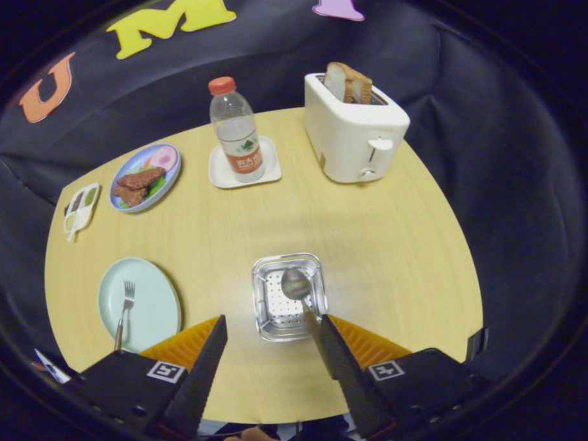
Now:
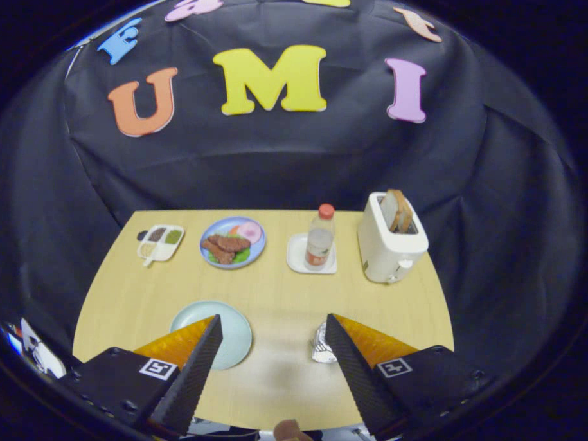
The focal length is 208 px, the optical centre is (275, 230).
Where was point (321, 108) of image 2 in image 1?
[230, 19]
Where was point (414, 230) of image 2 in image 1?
[381, 102]
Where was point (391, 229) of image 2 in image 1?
[345, 102]
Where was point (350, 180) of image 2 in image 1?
[286, 80]
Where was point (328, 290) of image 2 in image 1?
[273, 205]
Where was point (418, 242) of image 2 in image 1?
[392, 114]
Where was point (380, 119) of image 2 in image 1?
[306, 17]
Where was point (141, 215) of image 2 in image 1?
[67, 189]
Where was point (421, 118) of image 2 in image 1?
[359, 17]
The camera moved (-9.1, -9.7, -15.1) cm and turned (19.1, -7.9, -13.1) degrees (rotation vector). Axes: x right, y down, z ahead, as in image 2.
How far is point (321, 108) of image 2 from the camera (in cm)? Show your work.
Match in image 1: (230, 19)
Lens distortion: too large to triangulate
Estimated depth ≈ 54.2 cm
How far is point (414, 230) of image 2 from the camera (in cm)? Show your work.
Match in image 1: (381, 102)
Lens distortion: too large to triangulate
Estimated depth ≈ 40.2 cm
